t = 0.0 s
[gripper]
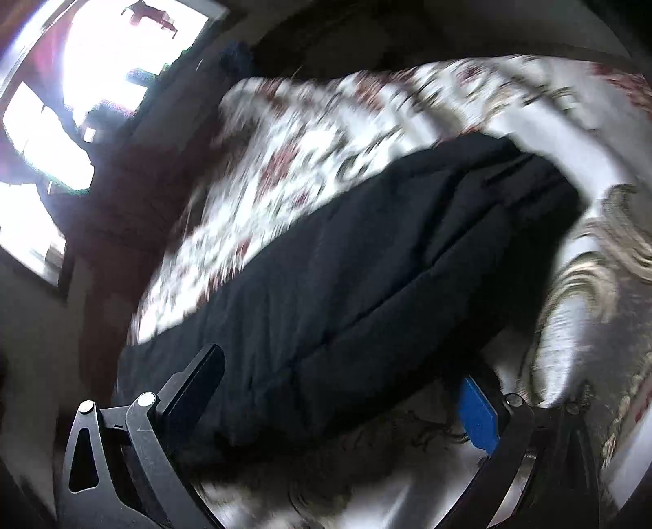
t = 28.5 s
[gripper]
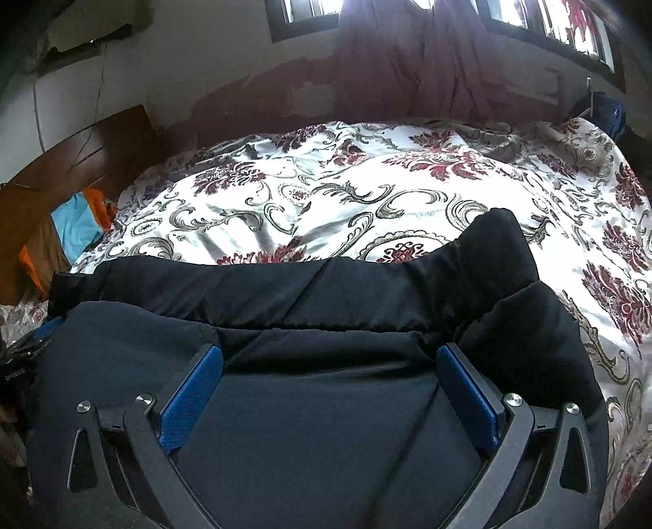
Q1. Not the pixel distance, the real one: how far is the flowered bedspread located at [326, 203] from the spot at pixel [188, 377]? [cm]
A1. 27.5

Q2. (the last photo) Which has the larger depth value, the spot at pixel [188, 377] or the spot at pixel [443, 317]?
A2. spot at pixel [443, 317]

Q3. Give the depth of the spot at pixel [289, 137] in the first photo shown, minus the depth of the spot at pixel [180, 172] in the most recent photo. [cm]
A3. -46.5

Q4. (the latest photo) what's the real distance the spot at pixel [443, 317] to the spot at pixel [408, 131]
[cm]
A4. 69.3

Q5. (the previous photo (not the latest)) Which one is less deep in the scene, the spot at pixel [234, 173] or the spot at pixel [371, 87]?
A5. spot at pixel [371, 87]

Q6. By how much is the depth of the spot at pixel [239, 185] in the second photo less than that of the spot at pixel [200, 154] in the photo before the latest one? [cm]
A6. 45.7

